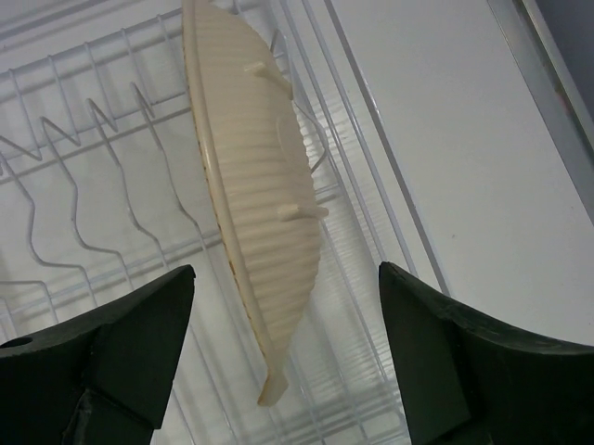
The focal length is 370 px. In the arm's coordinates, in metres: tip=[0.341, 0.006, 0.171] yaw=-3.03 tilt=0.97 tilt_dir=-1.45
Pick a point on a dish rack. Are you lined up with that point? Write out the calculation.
Dish rack: at (106, 201)
Spot straight below the gripper: (290, 269)
Gap right in the image ~ -0.151 m
Gap up in the image ~ 0.053 m
Image right, in the arm's axes = (cos(yaw), sin(yaw)) = (cos(-3.03), sin(-3.03)) = (-0.994, -0.111)
Image up, in the arm's axes = (-sin(yaw), cos(yaw)) = (0.111, -0.994)
Move = gap right * image right + gap up * image up = -0.151 * (-0.994, -0.111) + 0.053 * (0.111, -0.994) = (0.156, -0.036) m
Target = tip + move = (0.341, 0.006) + (0.156, -0.036) = (0.497, -0.030) m
Distance to move = sqrt(0.156**2 + (-0.036)**2) = 0.160 m
Lined up (within 0.02 m)? 0.160 >= 0.02, so no
